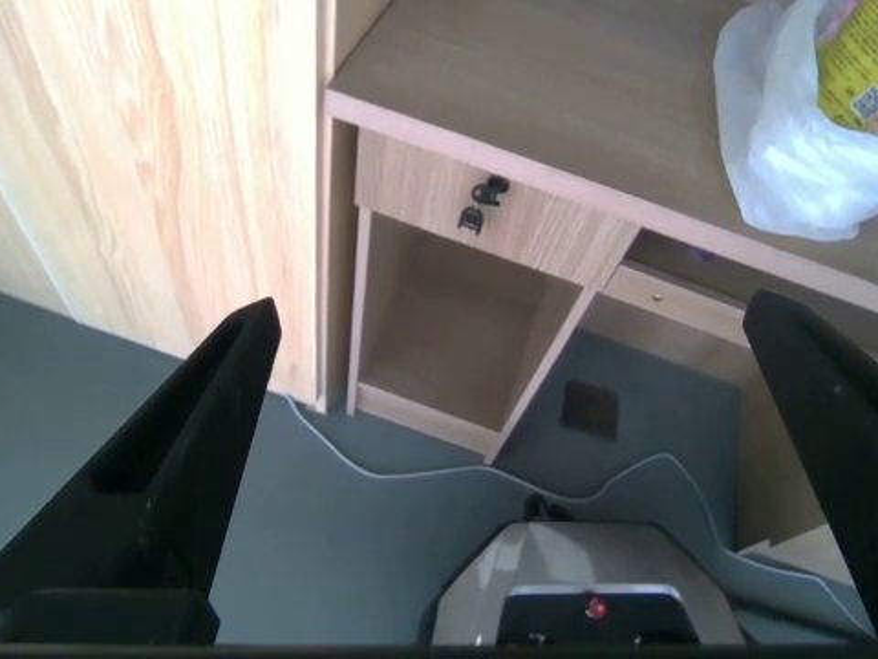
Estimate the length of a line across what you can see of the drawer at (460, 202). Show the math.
True size ≈ 27.1 cm
Endpoints: (357, 166), (621, 259)
Size in pixels = sqrt((621 - 357)^2 + (259 - 166)^2) = 280 px
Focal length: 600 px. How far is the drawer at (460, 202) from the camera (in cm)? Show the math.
Distance from the camera = focal length * true size / size in pixels = 600 * 27.1 / 280 = 58.1 cm
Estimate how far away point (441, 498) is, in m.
0.98
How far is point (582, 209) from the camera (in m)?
0.55
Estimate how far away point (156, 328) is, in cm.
89.5
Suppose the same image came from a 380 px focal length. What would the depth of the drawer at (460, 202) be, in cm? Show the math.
Distance from the camera = focal length * true size / size in pixels = 380 * 27.1 / 280 = 36.8 cm
